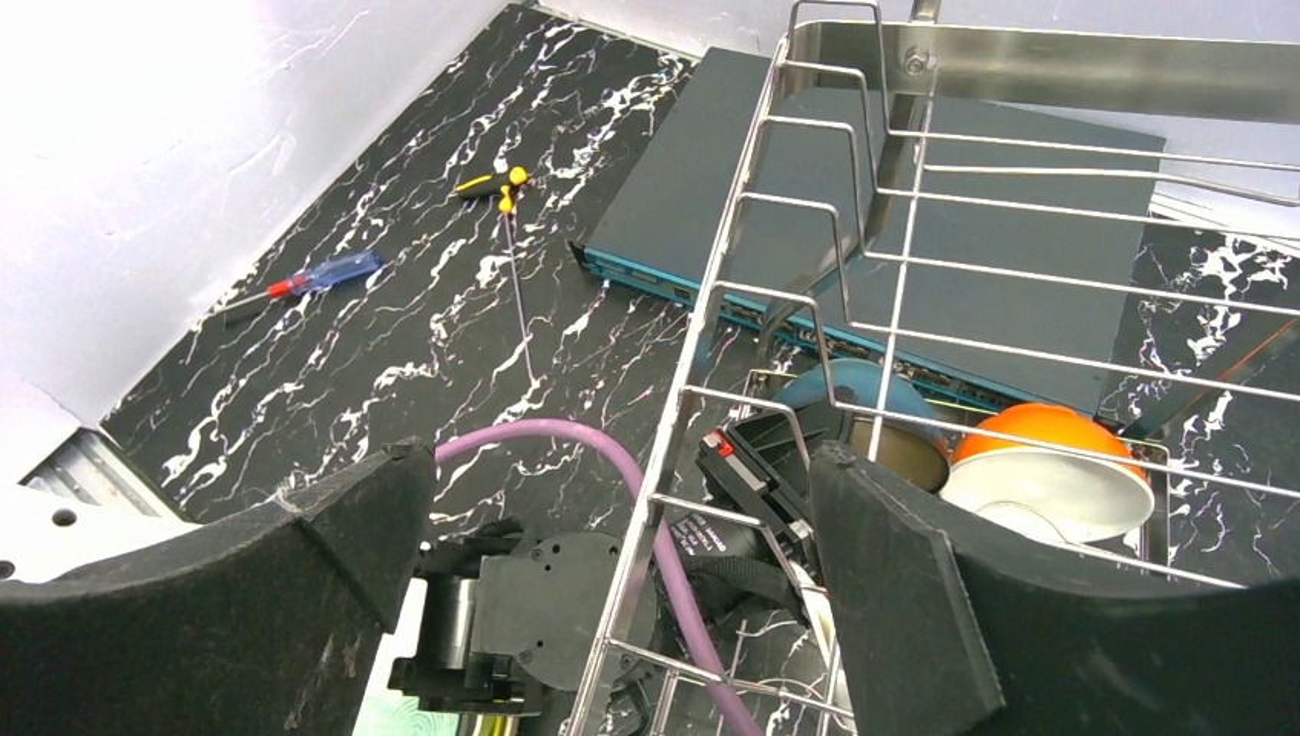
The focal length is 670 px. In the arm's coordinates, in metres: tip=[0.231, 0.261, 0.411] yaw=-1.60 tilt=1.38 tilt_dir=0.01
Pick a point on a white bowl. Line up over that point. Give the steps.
White bowl: at (1058, 497)
Going straight down, the gripper lands at: (704, 598)
Error right in the picture ≈ 0.228 m
Error up in the picture ≈ 0.083 m
Picture right, in the arm's axes = (cos(yaw), sin(yaw)) = (cos(-1.60), sin(-1.60)) = (-0.029, -1.000)
Picture up, in the arm's axes = (-sin(yaw), cos(yaw)) = (1.000, -0.029)
Move = error right * picture right + error up * picture up = 0.228 * (-0.029, -1.000) + 0.083 * (1.000, -0.029) = (0.076, -0.230) m
Goal = tip + move = (0.231, 0.261) + (0.076, -0.230) = (0.307, 0.031) m
Length of the move = sqrt(0.076^2 + (-0.230)^2) = 0.242 m
Lined up already (within 0.02 m)? 0.242 >= 0.02, so no
